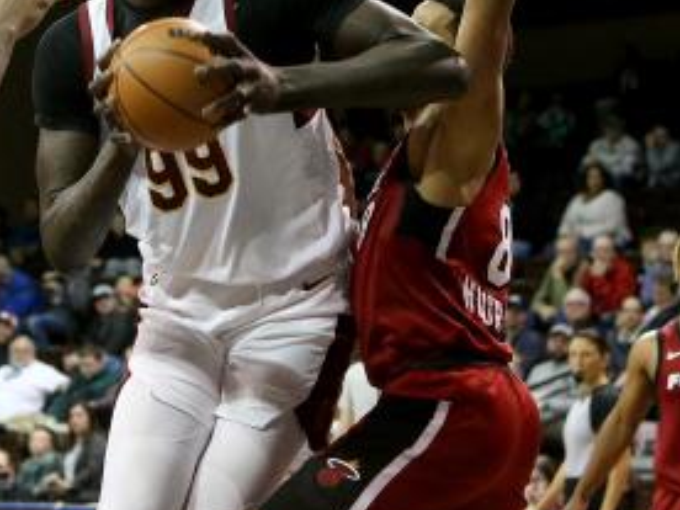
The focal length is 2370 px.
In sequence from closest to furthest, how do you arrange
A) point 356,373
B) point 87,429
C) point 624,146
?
1. point 356,373
2. point 87,429
3. point 624,146

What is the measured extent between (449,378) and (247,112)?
40.8 inches

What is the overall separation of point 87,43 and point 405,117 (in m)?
0.78

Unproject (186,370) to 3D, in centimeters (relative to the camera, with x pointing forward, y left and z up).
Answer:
(548, 36, -27)

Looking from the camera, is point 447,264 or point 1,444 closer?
point 447,264

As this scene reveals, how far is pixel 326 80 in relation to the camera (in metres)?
4.85

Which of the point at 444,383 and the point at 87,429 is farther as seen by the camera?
the point at 87,429

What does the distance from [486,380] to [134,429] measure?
0.82 meters

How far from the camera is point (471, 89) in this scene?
5.36m

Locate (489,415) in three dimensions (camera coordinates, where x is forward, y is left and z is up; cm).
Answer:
(542, -34, -36)

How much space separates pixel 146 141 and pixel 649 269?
43.9 ft

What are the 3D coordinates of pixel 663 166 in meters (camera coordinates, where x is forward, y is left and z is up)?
(22.16, -3.01, 0.83)

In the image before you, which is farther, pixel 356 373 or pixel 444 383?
pixel 356 373

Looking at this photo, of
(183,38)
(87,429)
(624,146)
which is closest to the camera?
(183,38)

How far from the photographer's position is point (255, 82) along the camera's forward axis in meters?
4.65

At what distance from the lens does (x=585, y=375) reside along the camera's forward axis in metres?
12.1

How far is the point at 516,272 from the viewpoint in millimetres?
21105

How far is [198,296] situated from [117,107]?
30.3 inches

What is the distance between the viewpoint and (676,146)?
73.0ft

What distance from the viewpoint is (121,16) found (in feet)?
18.2

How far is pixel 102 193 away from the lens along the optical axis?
5.11m

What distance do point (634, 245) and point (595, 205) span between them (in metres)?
0.47

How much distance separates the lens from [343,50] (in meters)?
5.25
